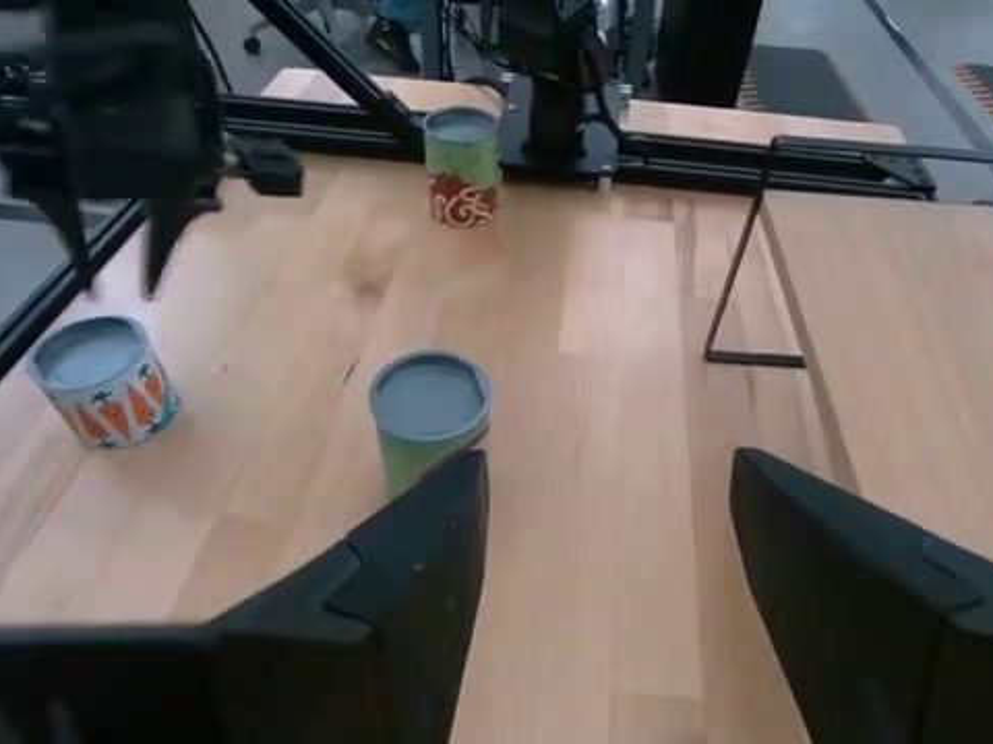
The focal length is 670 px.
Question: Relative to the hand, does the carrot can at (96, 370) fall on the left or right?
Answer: Going by the photo, left.

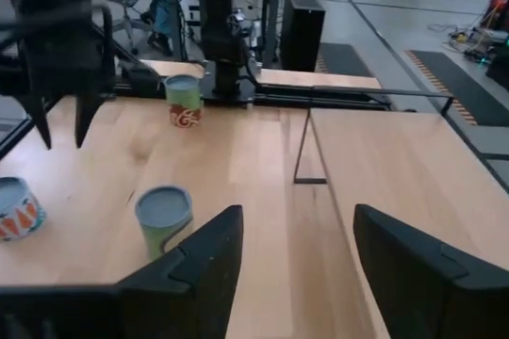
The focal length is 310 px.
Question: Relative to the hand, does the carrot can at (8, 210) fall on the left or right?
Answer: Going by the photo, left.

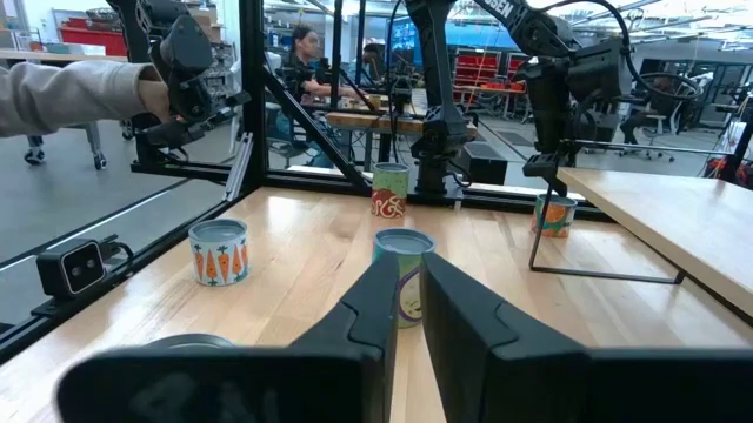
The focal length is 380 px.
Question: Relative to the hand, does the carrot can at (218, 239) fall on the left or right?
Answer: Going by the photo, left.

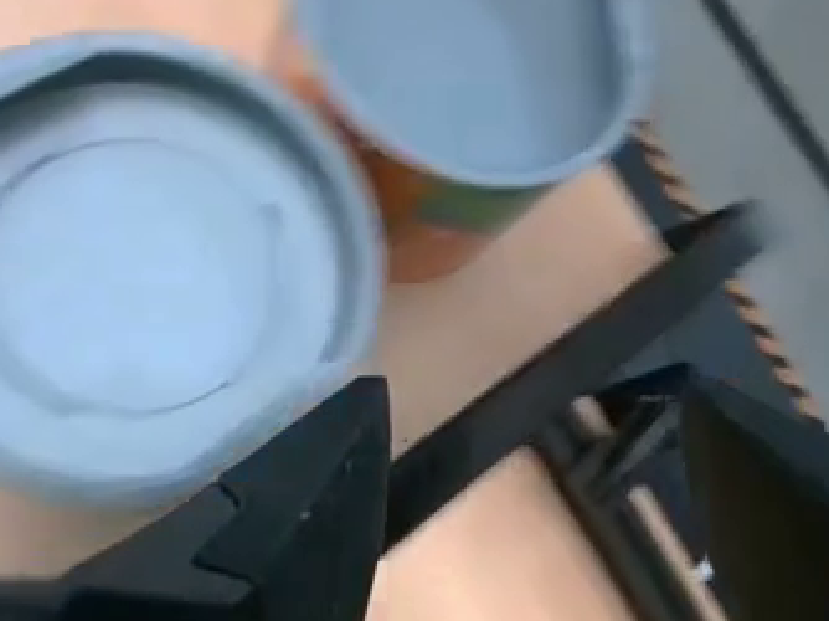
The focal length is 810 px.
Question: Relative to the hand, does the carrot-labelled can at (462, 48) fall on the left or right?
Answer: Going by the photo, left.

